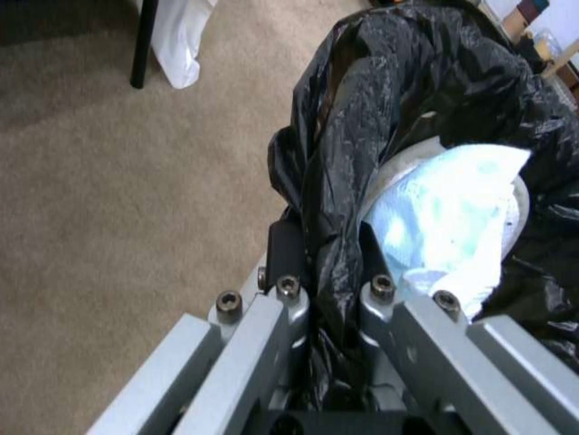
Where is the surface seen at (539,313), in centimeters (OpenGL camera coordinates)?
(17.5, -5.1, -20.8)

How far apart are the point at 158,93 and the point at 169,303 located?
35.7 cm

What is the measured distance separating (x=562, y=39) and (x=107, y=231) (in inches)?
187.95

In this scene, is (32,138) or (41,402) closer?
(41,402)

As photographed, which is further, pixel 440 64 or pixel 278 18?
pixel 278 18

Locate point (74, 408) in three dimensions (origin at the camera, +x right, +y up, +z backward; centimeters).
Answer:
(-28.5, -18.8, -38.1)

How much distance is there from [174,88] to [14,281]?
0.414m

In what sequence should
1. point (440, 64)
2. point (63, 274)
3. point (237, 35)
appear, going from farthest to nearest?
point (237, 35)
point (63, 274)
point (440, 64)

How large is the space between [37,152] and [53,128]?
0.045m

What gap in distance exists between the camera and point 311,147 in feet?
0.390

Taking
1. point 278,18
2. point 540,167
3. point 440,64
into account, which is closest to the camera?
point 440,64

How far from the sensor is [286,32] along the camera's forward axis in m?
1.051

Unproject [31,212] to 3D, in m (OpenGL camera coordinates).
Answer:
(-0.390, 0.006, -0.435)

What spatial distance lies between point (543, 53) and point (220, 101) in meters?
3.854

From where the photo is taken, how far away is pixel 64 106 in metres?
0.521

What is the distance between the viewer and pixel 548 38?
10.407ft

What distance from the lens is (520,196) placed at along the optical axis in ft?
0.630

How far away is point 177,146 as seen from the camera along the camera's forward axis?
62.0 cm

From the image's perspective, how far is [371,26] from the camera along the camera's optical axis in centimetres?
11.0

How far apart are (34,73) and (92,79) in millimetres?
87

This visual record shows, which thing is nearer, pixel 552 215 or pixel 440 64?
pixel 440 64

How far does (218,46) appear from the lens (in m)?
0.813

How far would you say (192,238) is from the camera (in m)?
0.562
